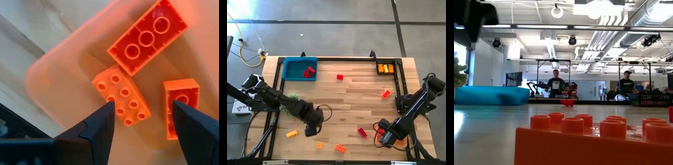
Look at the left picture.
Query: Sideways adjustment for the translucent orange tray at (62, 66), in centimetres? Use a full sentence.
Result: The lateral shift required before the jaws line up with the translucent orange tray at (62, 66) is 8.4 cm left.
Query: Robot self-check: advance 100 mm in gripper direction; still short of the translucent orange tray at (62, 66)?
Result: No
